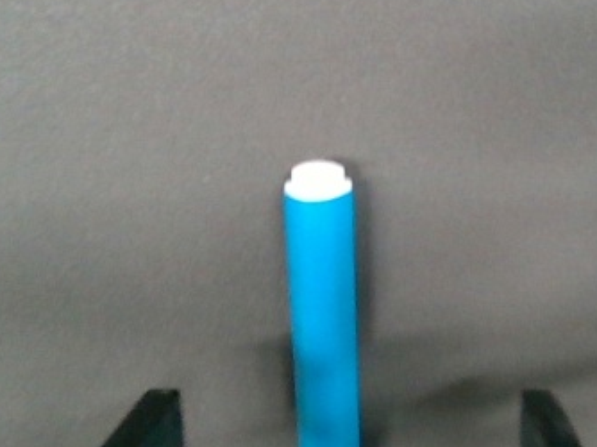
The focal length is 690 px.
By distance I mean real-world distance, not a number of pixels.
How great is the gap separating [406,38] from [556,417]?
0.277 feet

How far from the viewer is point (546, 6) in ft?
0.455

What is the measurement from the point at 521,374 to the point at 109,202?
106 mm

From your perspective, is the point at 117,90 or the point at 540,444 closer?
the point at 540,444

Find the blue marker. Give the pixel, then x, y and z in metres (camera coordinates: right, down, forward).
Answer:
(324, 354), at (0.006, 0.030, 0.159)

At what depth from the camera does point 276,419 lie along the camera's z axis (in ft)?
0.586

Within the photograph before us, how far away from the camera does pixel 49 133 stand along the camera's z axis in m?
0.164

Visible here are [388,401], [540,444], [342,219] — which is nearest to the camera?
[540,444]

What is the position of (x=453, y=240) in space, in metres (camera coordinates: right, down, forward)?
(0.036, 0.004, 0.158)

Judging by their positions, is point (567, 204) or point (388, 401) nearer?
point (567, 204)

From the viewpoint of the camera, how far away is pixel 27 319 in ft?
0.590

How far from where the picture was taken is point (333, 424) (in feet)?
0.542

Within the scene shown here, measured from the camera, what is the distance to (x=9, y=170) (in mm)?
168

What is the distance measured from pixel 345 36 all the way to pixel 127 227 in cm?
6.8

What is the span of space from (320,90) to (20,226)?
0.079m

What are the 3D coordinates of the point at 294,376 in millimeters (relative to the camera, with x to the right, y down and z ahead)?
(-1, 37, 174)

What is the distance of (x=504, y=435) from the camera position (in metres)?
0.171

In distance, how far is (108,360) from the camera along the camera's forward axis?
0.591ft
